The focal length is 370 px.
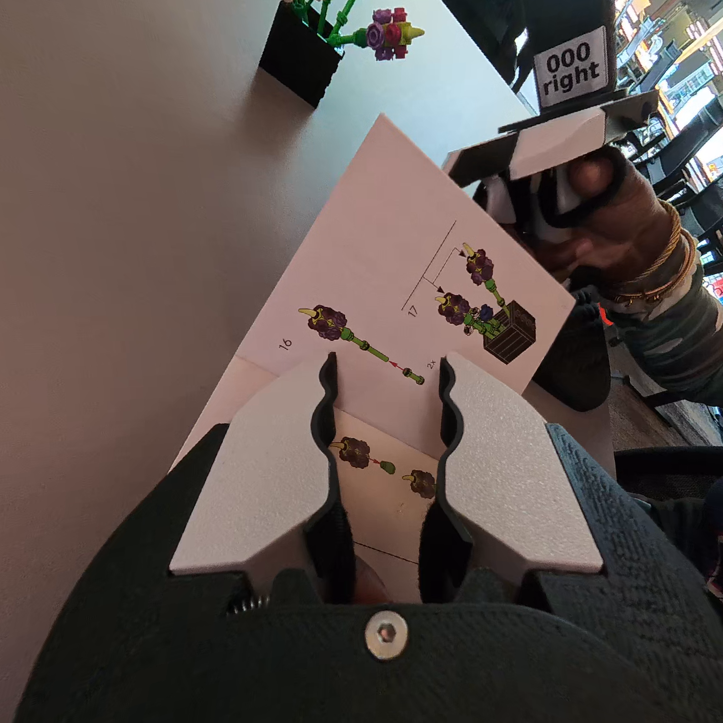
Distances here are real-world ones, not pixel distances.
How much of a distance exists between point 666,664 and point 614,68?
0.966ft

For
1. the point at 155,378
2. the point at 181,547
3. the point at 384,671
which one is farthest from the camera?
the point at 155,378

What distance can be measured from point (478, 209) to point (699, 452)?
482 mm

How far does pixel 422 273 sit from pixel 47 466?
0.13 metres

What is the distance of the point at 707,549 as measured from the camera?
232mm

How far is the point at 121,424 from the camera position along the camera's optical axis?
0.369ft

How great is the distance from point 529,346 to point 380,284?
0.07 metres

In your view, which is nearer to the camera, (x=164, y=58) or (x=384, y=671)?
(x=384, y=671)

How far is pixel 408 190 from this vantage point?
13.3 centimetres

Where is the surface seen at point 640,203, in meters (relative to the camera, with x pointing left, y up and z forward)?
(-0.159, 0.089, 0.201)

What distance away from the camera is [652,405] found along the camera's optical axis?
90.27 inches

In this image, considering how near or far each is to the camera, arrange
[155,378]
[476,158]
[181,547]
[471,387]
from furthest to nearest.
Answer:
[476,158] → [155,378] → [471,387] → [181,547]

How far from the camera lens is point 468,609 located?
1.93 inches

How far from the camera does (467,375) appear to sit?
108 mm

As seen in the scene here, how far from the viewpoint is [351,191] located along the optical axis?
0.426 ft

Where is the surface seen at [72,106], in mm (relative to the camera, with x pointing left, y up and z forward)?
(103, 92, 148)

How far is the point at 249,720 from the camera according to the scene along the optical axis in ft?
0.13

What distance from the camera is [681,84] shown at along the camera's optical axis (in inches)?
158.93

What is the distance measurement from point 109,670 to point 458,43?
2.043 feet

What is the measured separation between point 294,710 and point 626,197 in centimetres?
24.9

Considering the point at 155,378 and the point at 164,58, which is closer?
the point at 155,378

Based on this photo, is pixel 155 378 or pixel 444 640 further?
pixel 155 378

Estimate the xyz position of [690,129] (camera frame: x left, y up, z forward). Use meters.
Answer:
(-2.143, 1.498, 2.298)
